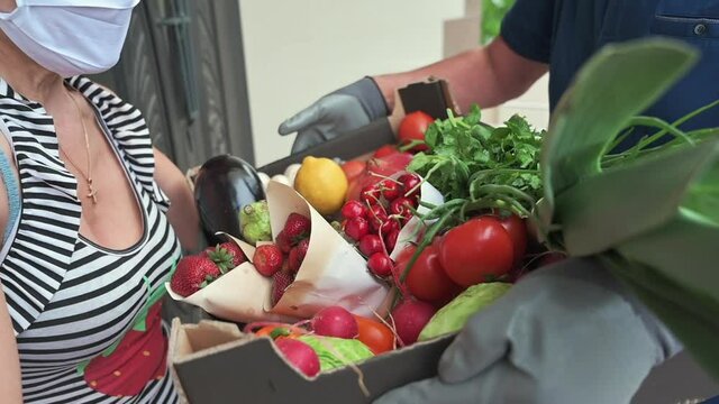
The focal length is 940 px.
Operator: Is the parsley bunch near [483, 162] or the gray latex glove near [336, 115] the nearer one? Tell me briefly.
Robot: The parsley bunch, I think.
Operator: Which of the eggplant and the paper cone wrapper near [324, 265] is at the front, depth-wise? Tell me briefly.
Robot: The paper cone wrapper is closest.
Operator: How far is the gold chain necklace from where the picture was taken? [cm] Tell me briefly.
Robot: Somewhere near 120.4 cm.
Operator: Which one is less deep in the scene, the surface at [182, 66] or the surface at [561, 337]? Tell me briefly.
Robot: The surface at [561, 337], it seems.
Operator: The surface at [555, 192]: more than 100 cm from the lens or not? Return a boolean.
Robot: false
